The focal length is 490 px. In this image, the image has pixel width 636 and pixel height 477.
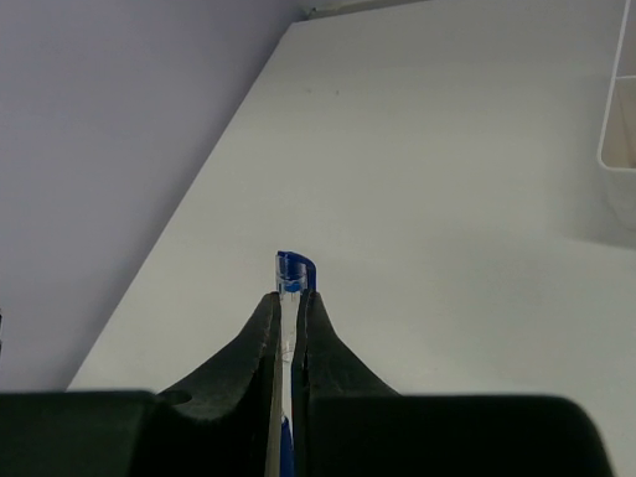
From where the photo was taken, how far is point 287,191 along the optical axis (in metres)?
0.549

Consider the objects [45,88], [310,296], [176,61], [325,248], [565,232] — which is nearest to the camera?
[310,296]

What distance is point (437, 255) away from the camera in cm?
39.5

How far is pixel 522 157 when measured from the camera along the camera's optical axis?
39.4 cm

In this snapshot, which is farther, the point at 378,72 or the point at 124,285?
the point at 124,285

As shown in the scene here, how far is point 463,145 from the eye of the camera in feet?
1.431

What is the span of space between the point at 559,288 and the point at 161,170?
524 mm

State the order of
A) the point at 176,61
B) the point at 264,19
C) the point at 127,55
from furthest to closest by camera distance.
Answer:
the point at 264,19 > the point at 176,61 > the point at 127,55

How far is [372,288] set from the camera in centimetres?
41.6

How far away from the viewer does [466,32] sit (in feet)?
1.666

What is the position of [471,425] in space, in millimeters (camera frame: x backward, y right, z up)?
(-32, 10, -12)

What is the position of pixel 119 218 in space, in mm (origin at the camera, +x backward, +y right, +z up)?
(-643, -262, 26)

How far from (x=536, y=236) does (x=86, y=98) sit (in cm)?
52.1

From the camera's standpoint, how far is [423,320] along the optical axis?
1.227 ft

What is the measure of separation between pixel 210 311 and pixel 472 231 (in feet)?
0.941

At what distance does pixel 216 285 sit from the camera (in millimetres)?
539

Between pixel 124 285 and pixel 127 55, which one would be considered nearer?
pixel 127 55

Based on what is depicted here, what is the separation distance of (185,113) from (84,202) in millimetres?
181

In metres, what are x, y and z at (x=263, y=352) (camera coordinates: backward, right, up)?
(-0.096, -0.011, -0.022)

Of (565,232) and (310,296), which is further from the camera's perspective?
(565,232)

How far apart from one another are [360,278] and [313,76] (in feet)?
1.065

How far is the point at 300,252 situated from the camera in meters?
0.488

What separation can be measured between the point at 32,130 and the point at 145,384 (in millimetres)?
316
